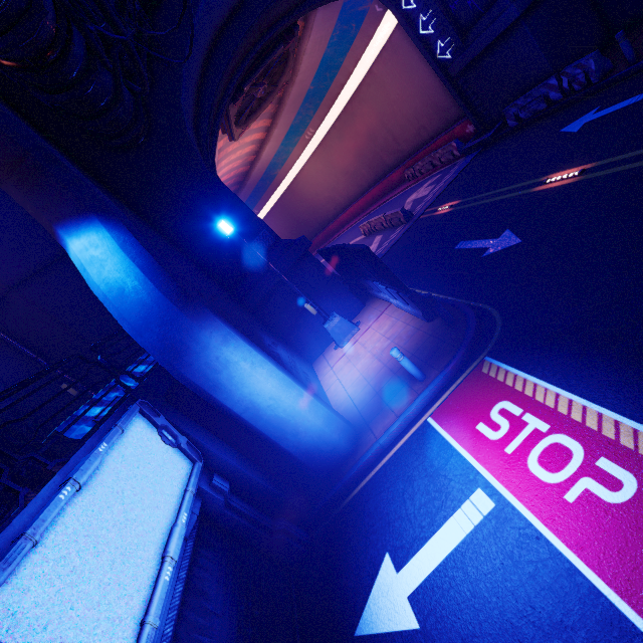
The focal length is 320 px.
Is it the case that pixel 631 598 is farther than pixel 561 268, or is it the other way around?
pixel 561 268

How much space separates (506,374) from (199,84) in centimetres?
1573

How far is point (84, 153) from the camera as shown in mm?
11242

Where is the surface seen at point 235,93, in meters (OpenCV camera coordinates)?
(-4.41, -11.68, 16.50)

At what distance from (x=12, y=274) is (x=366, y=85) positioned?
78.0 feet

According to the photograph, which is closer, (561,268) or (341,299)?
(561,268)

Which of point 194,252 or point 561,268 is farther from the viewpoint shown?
point 194,252

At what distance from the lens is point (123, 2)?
8.51 m

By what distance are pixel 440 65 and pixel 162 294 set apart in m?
19.5

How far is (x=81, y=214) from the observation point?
25.1 ft

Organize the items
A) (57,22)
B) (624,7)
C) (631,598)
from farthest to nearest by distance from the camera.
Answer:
1. (624,7)
2. (57,22)
3. (631,598)

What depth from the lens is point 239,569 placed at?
5824 mm

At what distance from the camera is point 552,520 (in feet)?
13.3

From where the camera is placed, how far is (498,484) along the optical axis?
4.85 meters

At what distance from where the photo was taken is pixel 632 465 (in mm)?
3846

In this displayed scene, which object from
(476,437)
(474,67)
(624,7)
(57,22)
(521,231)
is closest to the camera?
(476,437)

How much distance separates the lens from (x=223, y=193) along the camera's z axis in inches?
484

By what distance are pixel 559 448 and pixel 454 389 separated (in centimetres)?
238

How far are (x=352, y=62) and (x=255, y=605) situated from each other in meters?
27.7

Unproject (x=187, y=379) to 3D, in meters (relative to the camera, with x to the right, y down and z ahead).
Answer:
(-2.78, 1.20, 6.65)

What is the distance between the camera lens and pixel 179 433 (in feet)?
18.8

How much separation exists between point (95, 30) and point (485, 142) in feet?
57.2

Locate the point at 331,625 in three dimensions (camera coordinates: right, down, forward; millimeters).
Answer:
(158, 5033, 5324)
